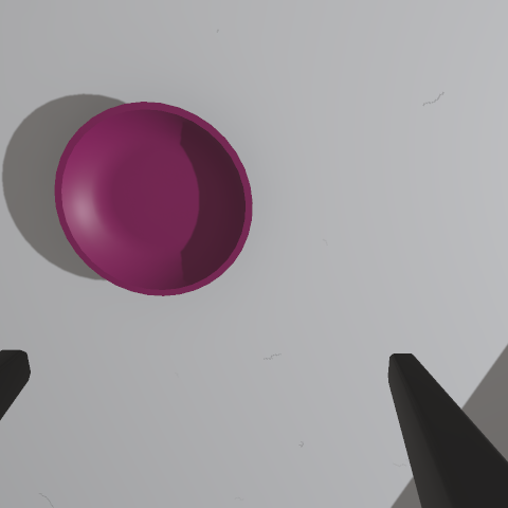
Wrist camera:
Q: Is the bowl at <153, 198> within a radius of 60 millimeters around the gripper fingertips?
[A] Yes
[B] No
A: [B]
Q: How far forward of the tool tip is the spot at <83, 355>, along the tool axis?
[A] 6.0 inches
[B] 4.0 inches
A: [B]
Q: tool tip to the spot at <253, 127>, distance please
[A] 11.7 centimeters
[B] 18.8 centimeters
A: [A]
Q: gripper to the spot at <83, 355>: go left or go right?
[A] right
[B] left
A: [B]
